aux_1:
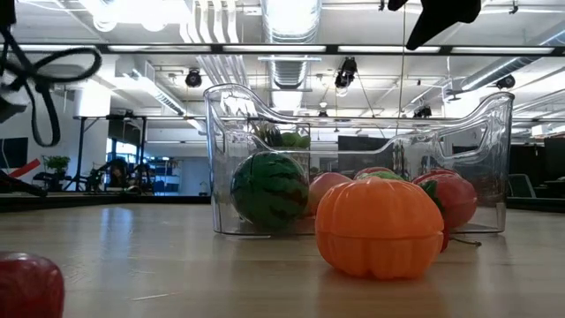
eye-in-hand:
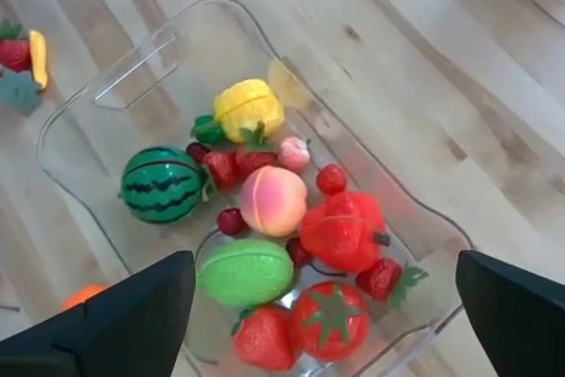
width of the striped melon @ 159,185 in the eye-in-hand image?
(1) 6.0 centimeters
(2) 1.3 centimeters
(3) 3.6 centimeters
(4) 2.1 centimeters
1

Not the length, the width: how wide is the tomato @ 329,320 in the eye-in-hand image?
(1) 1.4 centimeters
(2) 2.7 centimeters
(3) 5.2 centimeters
3

